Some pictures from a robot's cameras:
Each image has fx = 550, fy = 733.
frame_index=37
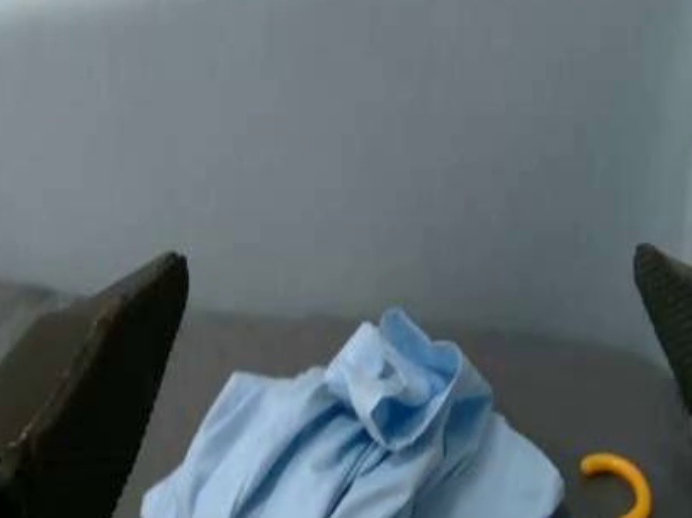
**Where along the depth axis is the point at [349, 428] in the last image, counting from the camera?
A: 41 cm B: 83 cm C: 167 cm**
A

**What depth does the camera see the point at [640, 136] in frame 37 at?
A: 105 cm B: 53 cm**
B

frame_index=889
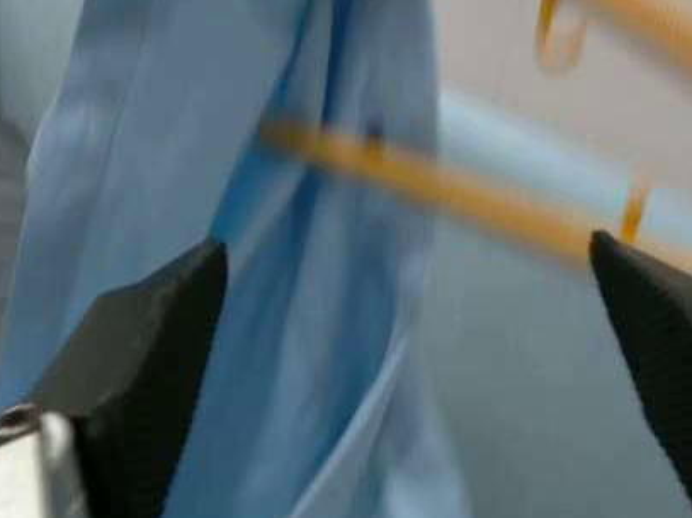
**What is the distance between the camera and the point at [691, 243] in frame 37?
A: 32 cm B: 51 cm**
B

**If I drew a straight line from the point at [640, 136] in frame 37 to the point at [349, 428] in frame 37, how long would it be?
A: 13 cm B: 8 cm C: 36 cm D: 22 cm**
C

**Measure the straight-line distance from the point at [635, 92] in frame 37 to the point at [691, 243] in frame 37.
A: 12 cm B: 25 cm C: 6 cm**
A

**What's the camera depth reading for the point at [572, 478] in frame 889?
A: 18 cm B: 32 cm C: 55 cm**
C

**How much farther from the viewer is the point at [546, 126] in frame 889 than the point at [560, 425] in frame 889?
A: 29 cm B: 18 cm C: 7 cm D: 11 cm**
D

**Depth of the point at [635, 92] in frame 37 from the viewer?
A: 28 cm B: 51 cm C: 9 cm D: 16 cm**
B

